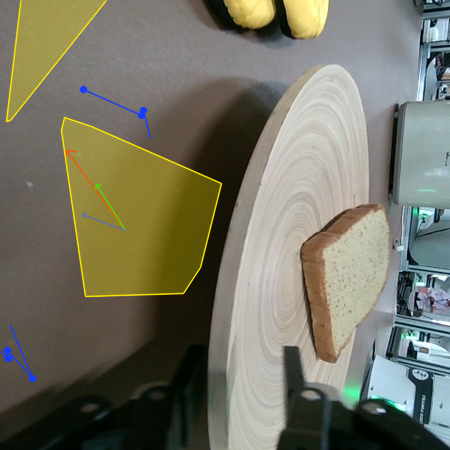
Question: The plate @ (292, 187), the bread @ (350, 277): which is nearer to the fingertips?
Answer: plate

